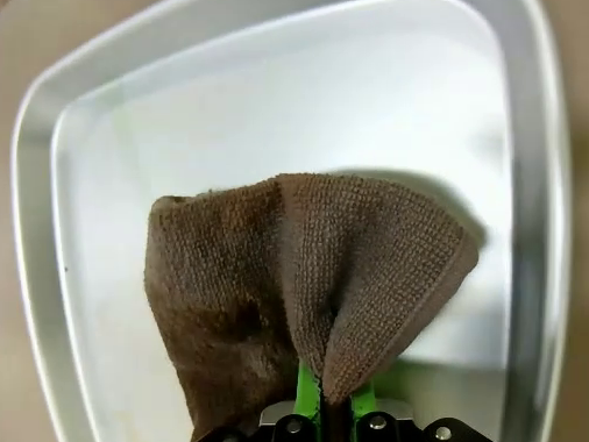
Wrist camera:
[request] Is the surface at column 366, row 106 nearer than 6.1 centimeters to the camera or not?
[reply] no
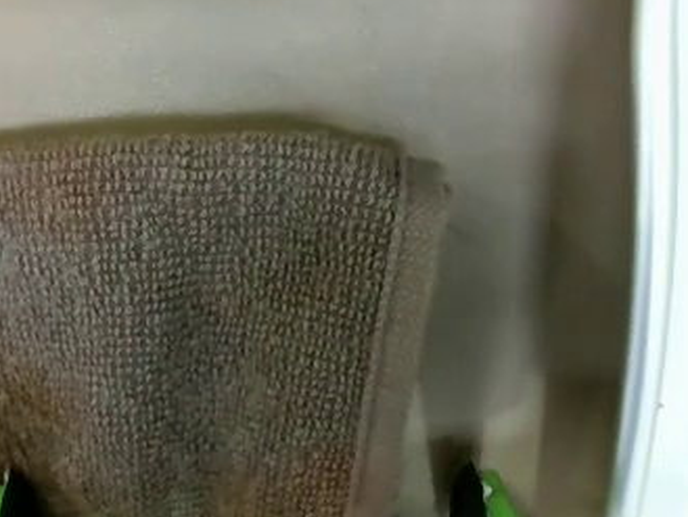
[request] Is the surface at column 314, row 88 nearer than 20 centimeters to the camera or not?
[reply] yes
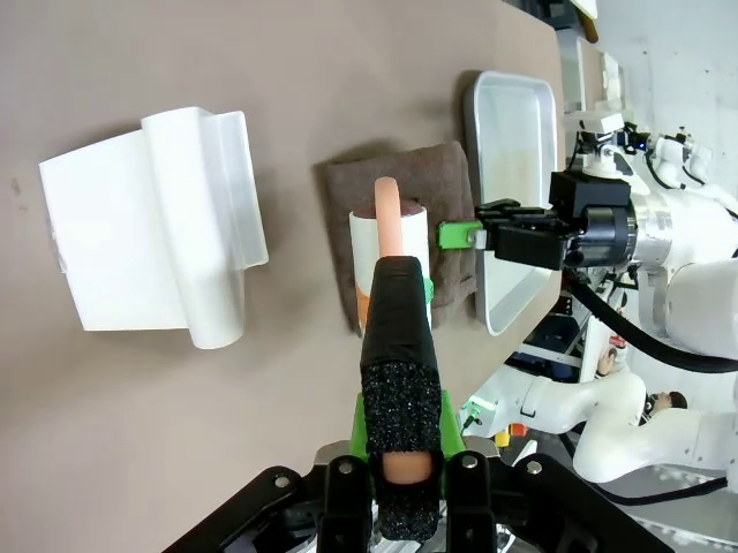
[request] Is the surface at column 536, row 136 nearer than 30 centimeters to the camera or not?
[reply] no
